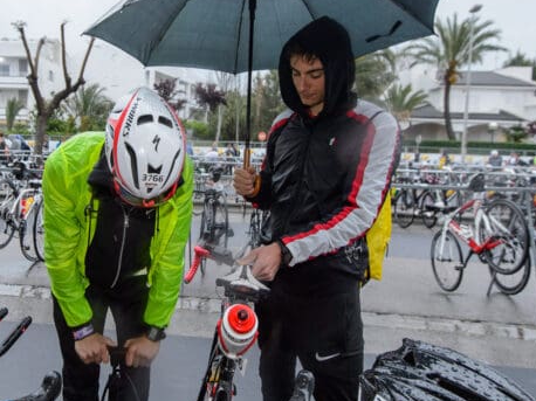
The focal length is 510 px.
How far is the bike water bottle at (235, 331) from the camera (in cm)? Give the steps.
Endpoints: (237, 303), (237, 359)
Physical size ≈ 20.5 cm
Size in the image = 359 - 303 = 56 px
Depth = focal length × physical size / size in the image = 510 × 20.5 / 56 = 186.7 cm
